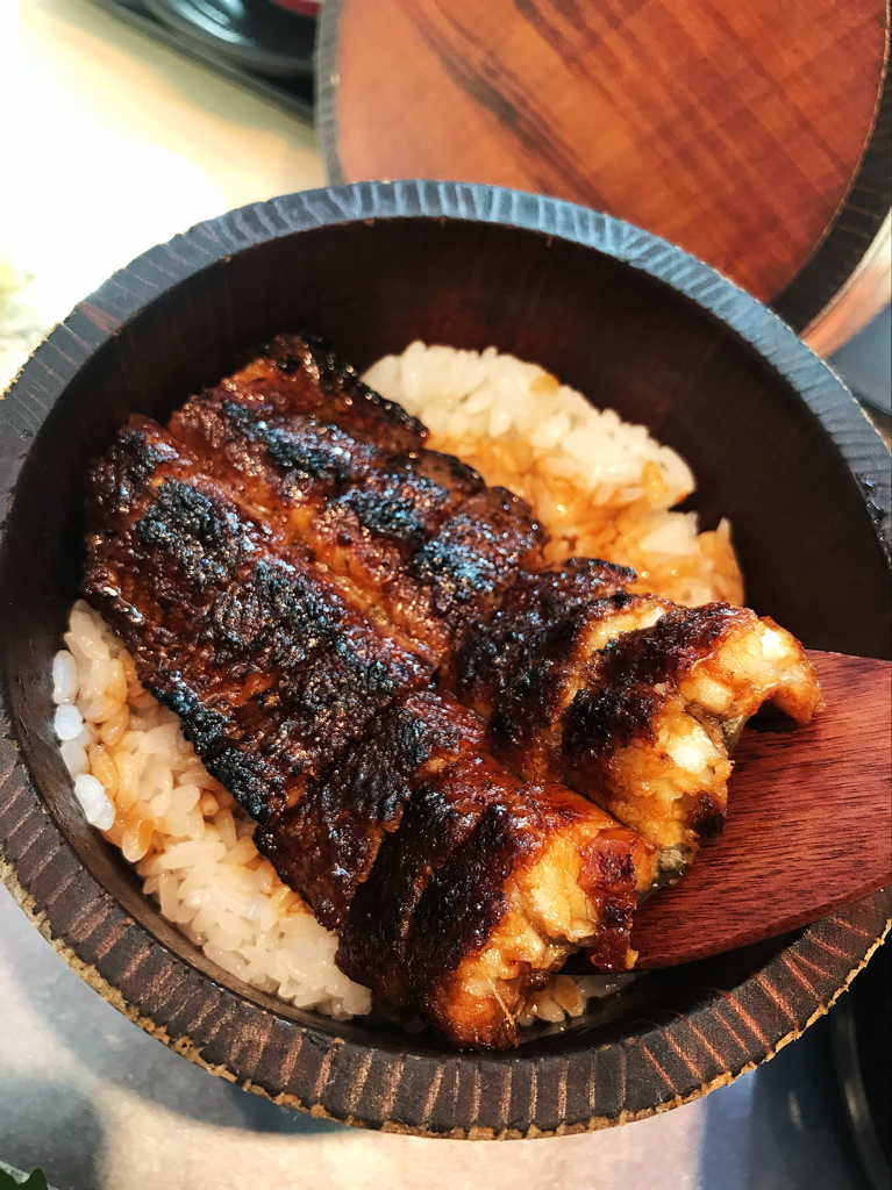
Question: What's the camera depth reading for the wooden rice paddle in centimetres? Digits only.
Answer: 14.1

Question: How far does the glazed eel fillet at (496, 597) sit from the wooden rice paddle at (790, 826) in centimetres? Digits only.
Answer: 6.1

Question: the depth at the glazed eel fillet at (496, 597) in centimetres? Digits only.
Answer: 17.3

